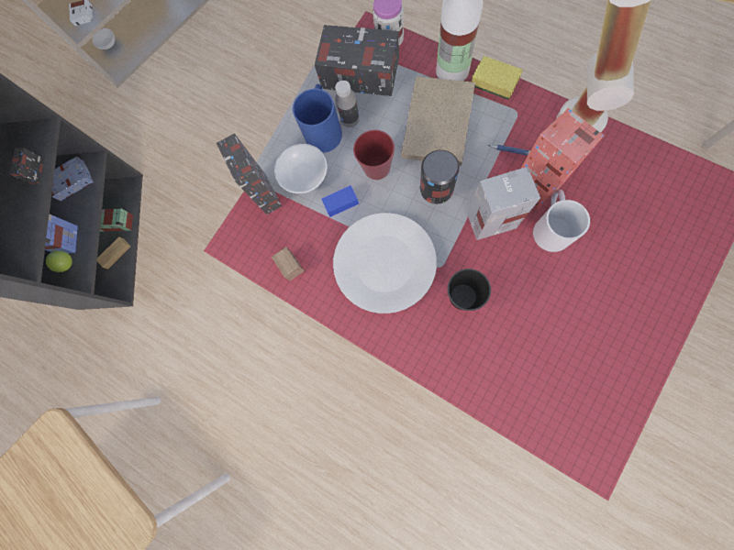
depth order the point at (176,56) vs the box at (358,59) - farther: point at (176,56)
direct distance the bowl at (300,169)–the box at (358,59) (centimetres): 27
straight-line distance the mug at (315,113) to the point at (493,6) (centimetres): 126
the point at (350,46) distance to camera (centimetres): 92
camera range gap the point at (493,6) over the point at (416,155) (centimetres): 82
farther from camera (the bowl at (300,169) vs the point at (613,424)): bowl at (300,169)
